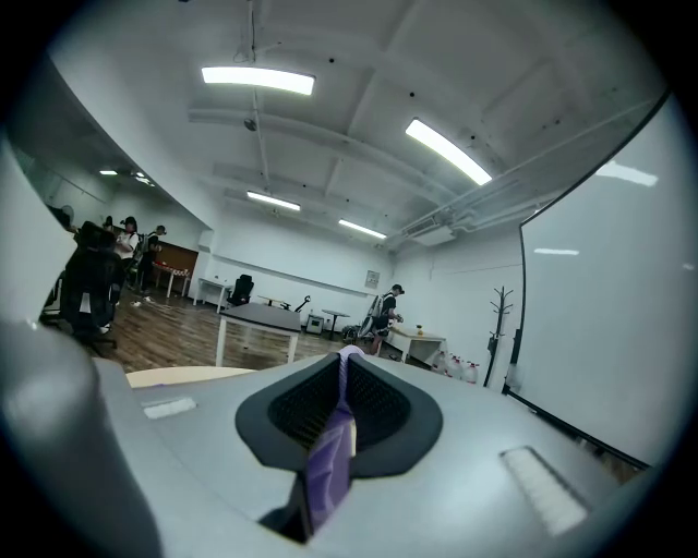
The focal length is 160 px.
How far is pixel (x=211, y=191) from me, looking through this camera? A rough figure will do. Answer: 3.2 m.
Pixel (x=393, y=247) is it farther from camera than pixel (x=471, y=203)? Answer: Yes.
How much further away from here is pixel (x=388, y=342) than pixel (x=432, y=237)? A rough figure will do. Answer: 1.4 m.
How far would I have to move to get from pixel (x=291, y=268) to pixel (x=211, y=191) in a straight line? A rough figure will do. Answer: 3.0 m.
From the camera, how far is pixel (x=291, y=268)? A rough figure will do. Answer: 4.6 m.
